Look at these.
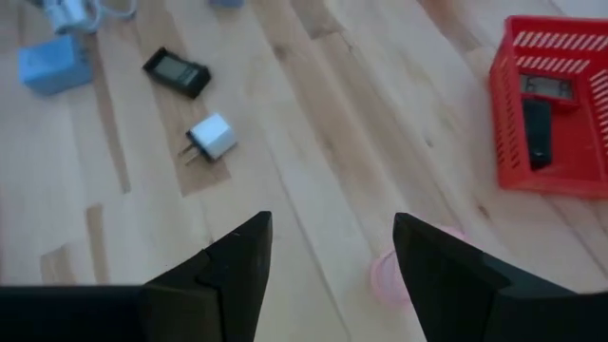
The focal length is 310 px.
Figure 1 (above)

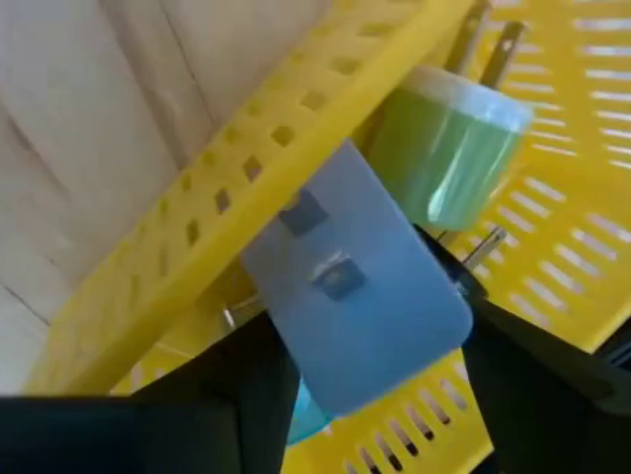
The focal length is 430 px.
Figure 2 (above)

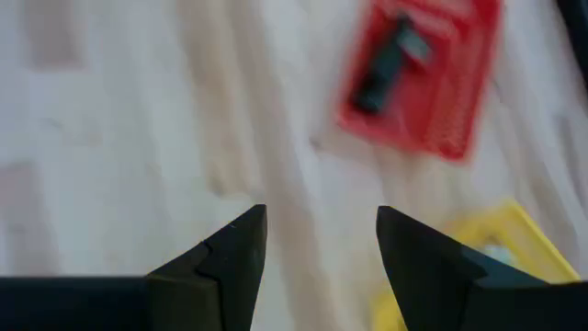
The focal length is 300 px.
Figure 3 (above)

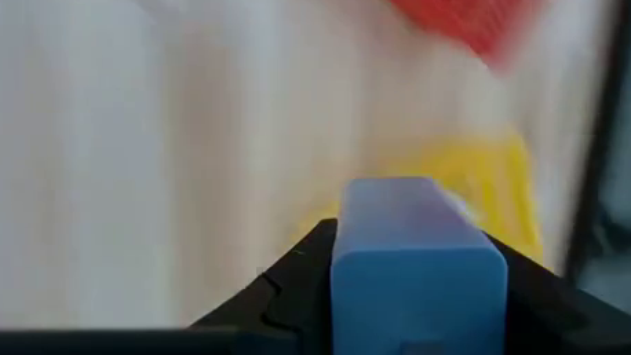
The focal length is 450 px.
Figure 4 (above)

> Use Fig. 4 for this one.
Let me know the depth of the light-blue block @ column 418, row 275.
Approx. 6.9 cm.
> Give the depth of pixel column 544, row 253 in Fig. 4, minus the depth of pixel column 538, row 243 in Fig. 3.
15.6 cm.
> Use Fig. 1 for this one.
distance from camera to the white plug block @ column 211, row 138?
Approx. 26.7 cm.
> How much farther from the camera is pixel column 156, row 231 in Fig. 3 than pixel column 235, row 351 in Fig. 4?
21.7 cm.
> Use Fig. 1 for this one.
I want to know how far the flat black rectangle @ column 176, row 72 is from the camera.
Approx. 31.5 cm.
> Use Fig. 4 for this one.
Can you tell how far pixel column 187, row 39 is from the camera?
Approx. 21.7 cm.
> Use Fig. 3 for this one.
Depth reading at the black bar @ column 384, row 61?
Approx. 26.9 cm.
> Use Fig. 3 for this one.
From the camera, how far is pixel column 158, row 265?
Approx. 25.4 cm.
